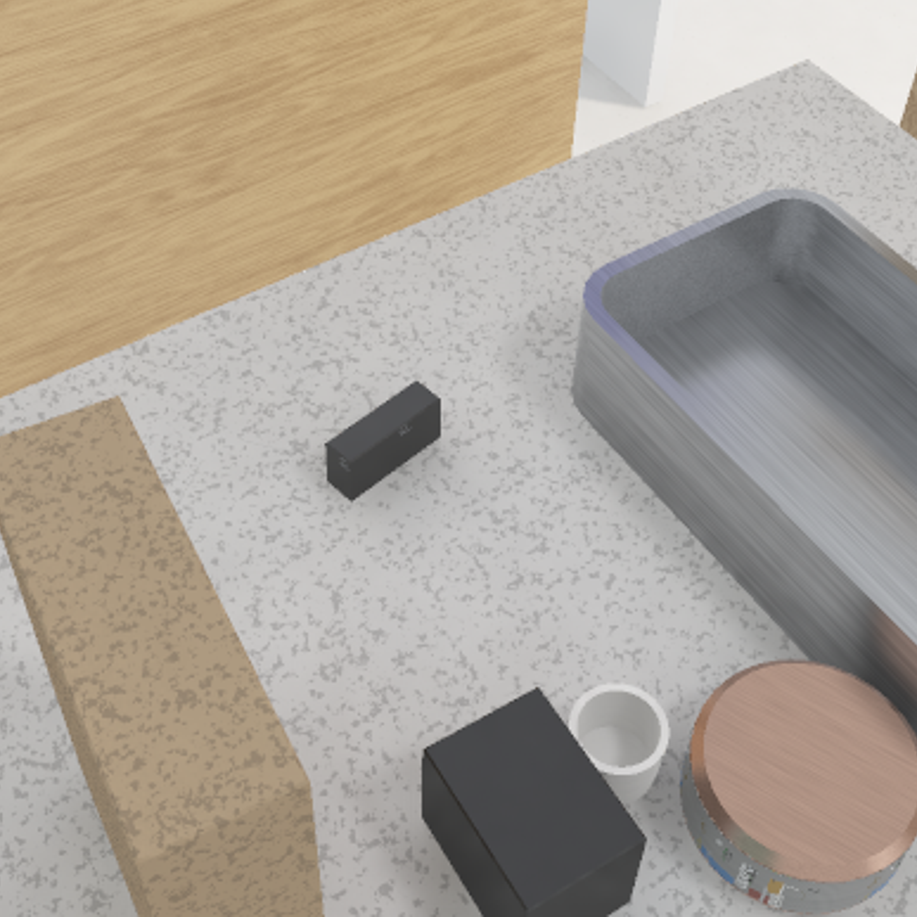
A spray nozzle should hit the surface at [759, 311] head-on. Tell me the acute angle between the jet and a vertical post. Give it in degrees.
0°
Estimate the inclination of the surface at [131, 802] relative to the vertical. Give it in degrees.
89°
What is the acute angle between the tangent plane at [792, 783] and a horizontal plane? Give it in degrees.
0°
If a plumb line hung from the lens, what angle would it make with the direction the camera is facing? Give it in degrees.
39°
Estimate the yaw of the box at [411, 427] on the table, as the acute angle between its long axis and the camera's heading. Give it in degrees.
44°
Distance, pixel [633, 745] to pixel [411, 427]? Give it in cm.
16.4cm
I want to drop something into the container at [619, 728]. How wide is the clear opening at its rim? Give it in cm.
3.1cm
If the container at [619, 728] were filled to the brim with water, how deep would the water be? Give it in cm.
2.5cm
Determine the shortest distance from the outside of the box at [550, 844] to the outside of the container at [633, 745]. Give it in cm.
0.7cm
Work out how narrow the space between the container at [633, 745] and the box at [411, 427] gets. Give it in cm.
14.0cm
